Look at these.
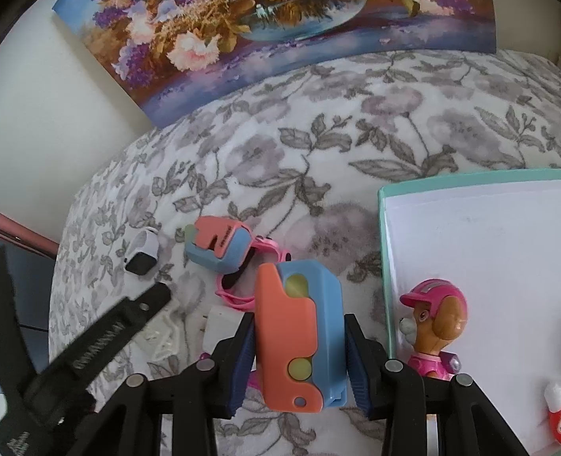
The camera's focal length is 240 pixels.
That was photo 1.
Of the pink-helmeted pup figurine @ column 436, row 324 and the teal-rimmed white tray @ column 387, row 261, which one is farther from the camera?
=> The teal-rimmed white tray
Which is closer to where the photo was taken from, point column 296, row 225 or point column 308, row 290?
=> Point column 308, row 290
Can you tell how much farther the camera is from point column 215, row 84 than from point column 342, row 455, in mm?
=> 214 mm
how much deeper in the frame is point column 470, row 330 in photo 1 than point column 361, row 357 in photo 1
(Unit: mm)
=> 38 mm
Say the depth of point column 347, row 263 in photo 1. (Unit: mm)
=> 173 mm
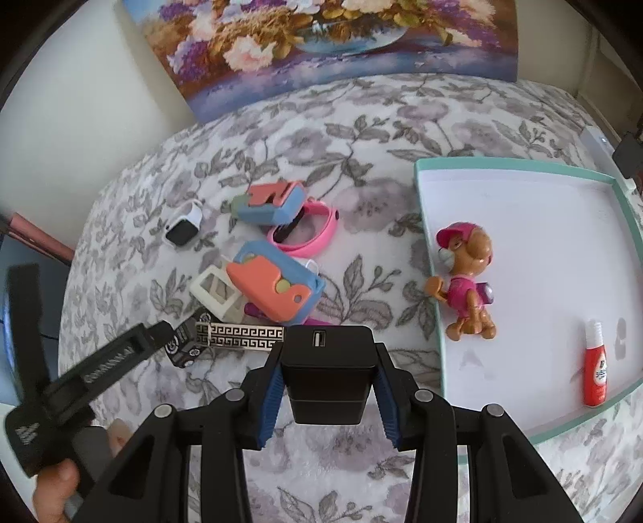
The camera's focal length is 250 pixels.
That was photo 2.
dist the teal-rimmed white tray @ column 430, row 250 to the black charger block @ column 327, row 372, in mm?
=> 110 mm
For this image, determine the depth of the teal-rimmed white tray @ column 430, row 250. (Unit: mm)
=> 157 mm
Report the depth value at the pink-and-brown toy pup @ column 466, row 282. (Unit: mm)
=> 136 mm
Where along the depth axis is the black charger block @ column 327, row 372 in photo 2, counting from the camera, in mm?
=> 97 mm
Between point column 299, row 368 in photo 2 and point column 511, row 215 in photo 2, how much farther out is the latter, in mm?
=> 76 mm
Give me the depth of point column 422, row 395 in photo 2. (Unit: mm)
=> 74 mm
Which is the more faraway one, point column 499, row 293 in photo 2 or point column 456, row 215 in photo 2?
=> Point column 456, row 215 in photo 2
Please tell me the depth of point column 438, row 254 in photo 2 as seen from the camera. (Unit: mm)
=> 155 mm
